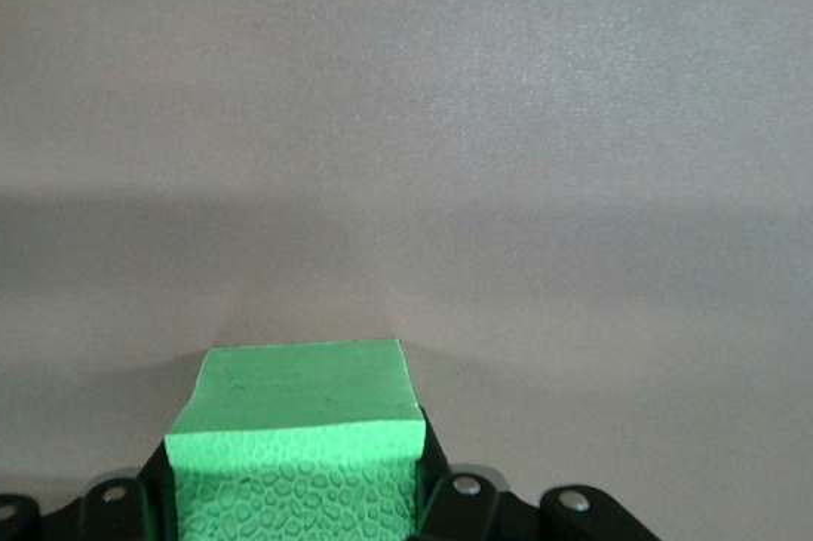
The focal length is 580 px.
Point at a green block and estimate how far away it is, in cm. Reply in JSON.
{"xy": [297, 439], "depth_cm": 12.5}
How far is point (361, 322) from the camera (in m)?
0.18
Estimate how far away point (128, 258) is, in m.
0.17
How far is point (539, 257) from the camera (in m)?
0.18
